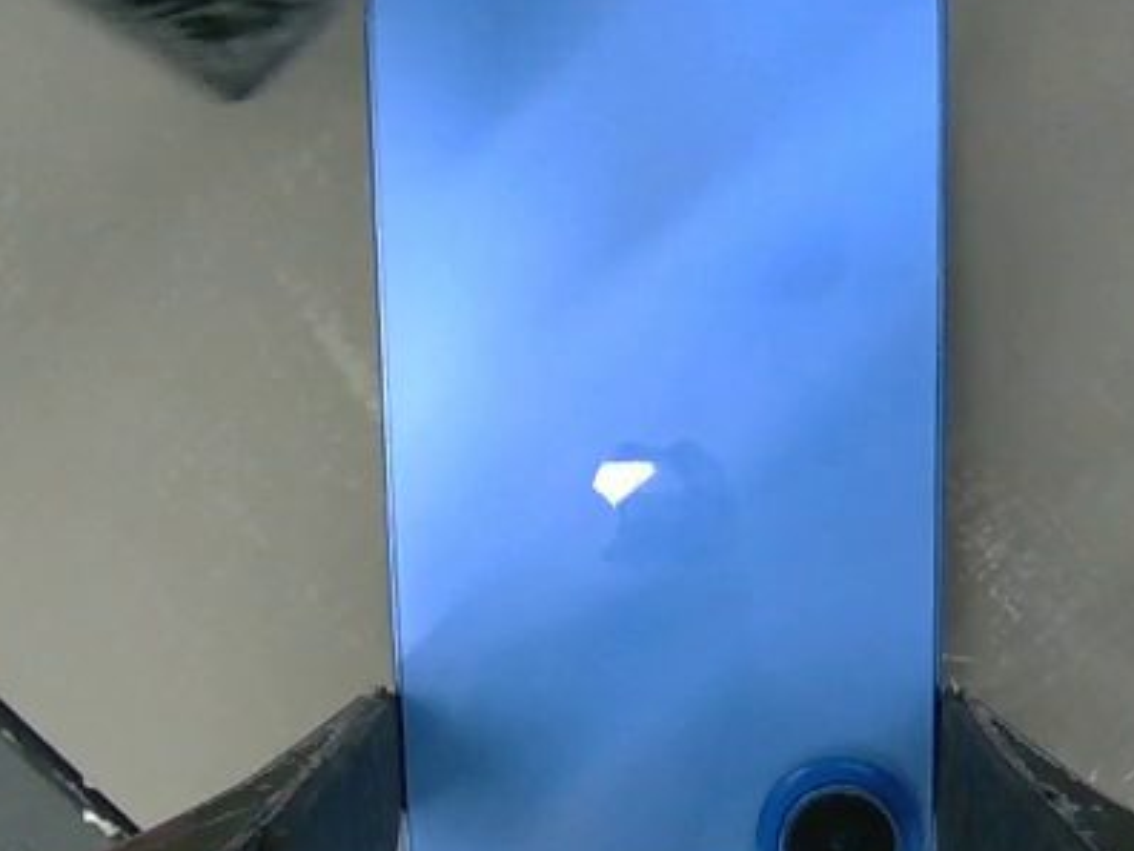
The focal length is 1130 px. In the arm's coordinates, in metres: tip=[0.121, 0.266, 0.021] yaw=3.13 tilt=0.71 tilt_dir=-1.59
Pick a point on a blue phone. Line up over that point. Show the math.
Blue phone: at (660, 124)
Where the gripper would land: (679, 723)
Error right in the image: about -0.003 m
Error up in the image: about 0.075 m
Image right, in the arm's axes = (cos(yaw), sin(yaw)) = (cos(3.13), sin(3.13)) = (-1.000, 0.012)
Image up, in the arm's axes = (-sin(yaw), cos(yaw)) = (-0.012, -1.000)
Move = error right * image right + error up * image up = -0.003 * (-1.000, 0.012) + 0.075 * (-0.012, -1.000) = (0.002, -0.075) m
New position = tip + move = (0.121, 0.266) + (0.002, -0.075) = (0.123, 0.191) m
Distance to move = sqrt(0.002^2 + (-0.075)^2) = 0.075 m
Already lined up (within 0.02 m)? 0.075 >= 0.02, so no
